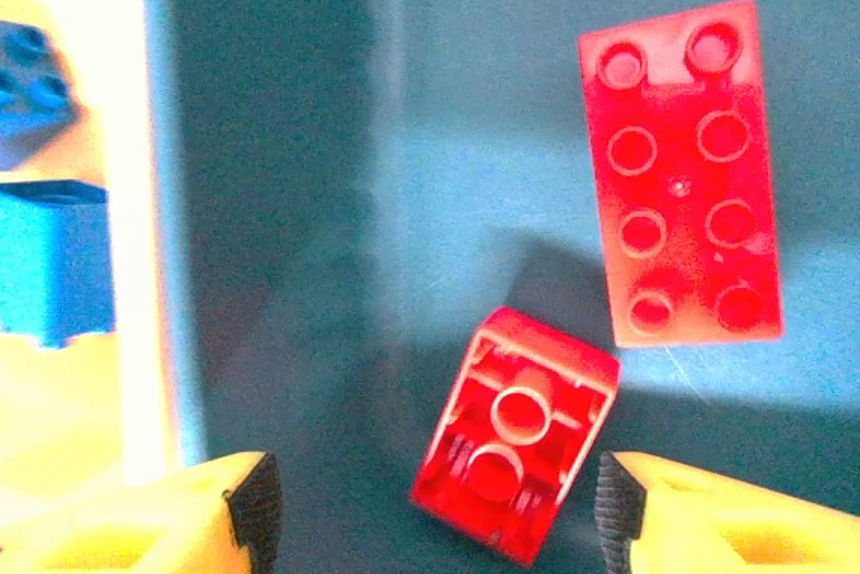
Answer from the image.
Question: If the arm must grab whichever item is horizontally nearer the right edge of the image, which does it take, the long red lego seen at x=681, y=174 or the small red lego seen at x=515, y=433?
Answer: the long red lego

Question: After the small red lego seen at x=515, y=433 and the long red lego seen at x=681, y=174 trade places, the small red lego seen at x=515, y=433 ends up on which side of where it started in the image, left or right?
Answer: right

